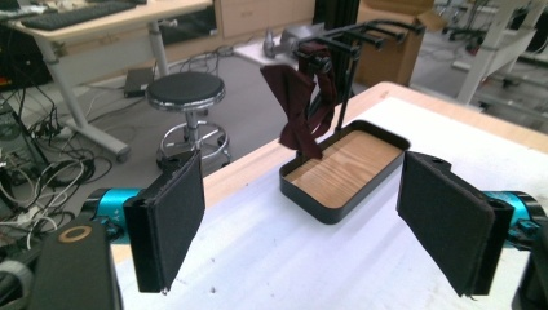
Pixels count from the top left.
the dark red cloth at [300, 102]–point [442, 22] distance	2.0 m
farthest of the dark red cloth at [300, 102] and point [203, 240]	point [203, 240]
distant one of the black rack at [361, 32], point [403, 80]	point [403, 80]
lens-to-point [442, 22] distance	1.7 m
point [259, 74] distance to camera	2.3 m
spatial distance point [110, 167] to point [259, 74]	1.3 m
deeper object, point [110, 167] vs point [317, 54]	point [110, 167]
